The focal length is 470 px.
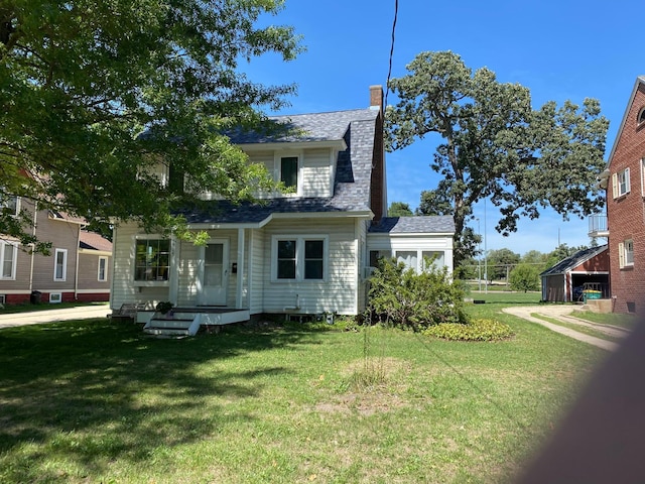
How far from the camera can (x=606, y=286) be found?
32.9m

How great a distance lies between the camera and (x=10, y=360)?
9.02 meters

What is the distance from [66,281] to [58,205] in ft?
63.3

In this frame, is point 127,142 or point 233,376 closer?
point 233,376

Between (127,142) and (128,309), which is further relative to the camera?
(128,309)

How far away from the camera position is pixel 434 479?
390 cm

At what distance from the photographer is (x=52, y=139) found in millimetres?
7637

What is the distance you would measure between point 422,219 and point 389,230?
1585mm

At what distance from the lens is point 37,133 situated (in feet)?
24.5

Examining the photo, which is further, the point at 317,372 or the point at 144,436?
the point at 317,372

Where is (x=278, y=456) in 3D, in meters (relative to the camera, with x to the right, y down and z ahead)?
(-0.41, 1.98, 4.34)

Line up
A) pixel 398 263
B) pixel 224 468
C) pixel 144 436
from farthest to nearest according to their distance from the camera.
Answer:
pixel 398 263
pixel 144 436
pixel 224 468

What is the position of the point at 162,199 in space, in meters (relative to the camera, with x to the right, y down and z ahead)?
(-3.55, -0.95, 10.41)

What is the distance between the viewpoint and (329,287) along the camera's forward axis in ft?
48.7

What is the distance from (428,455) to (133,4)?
9.22 meters

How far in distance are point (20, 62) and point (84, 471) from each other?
24.6 feet

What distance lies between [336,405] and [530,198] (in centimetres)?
2649

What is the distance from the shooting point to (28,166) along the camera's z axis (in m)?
10.4

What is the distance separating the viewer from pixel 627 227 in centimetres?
1925

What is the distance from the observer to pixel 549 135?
2930 centimetres

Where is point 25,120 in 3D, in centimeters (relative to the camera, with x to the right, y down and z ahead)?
(-456, -186, 720)

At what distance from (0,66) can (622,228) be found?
858 inches

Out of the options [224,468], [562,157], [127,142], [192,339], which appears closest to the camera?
[224,468]
